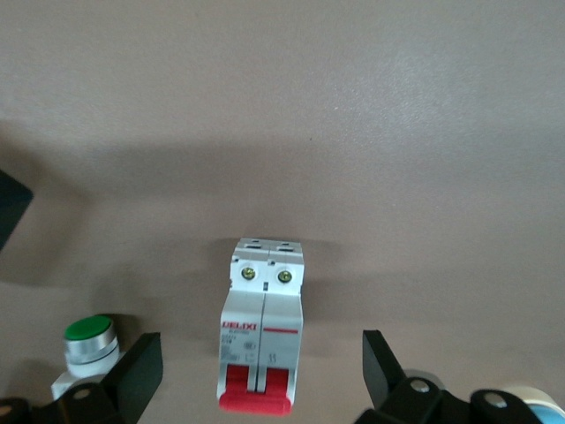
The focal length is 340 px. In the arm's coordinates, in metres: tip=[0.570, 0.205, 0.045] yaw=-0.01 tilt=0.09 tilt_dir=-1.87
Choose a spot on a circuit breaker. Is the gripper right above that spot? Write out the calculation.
Circuit breaker: at (261, 321)
Spot straight below the gripper: (262, 337)
Offset right in the picture ≈ 0.002 m
Offset up in the picture ≈ 0.014 m
Picture right, in the arm's axes = (cos(yaw), sin(yaw)) = (cos(-0.01), sin(-0.01)) = (1.000, -0.010)
Picture up, in the arm's axes = (-sin(yaw), cos(yaw)) = (0.010, 1.000)
Move = offset right × picture right + offset up × picture up = 0.002 × (1.000, -0.010) + 0.014 × (0.010, 1.000) = (0.002, 0.014) m
New position = tip + move = (0.570, 0.205) + (0.002, 0.014) = (0.572, 0.219) m
Distance to move = √(0.002² + 0.014²) = 0.014 m
Lined up (within 0.02 m)? 0.014 < 0.02, so yes
